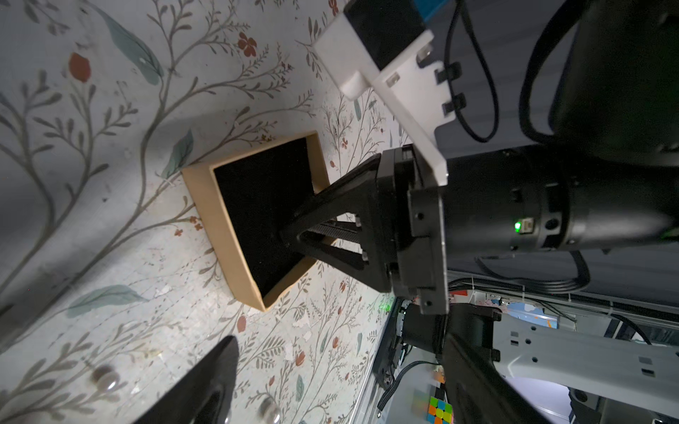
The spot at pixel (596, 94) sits 78 millimetres from the camera.
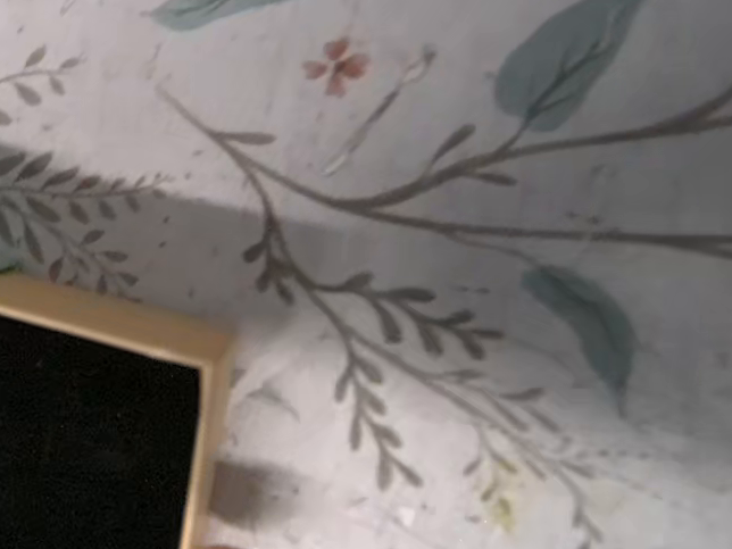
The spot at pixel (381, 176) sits 157 millimetres from the camera.
